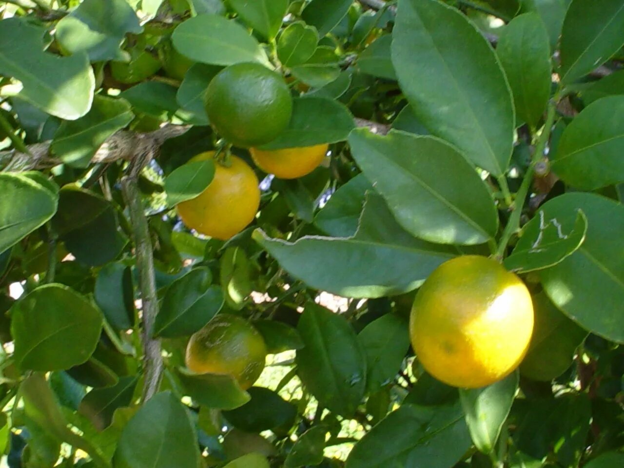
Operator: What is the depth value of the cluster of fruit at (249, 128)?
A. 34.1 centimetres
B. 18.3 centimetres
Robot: A
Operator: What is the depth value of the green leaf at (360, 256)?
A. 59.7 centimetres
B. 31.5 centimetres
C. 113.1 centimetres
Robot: B
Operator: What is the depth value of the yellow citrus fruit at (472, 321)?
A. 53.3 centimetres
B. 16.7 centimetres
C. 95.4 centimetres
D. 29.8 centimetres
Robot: D
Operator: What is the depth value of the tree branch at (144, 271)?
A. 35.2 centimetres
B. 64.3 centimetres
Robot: A
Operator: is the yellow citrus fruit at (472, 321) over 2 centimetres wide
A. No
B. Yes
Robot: B
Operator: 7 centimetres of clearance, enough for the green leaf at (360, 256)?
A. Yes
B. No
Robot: A
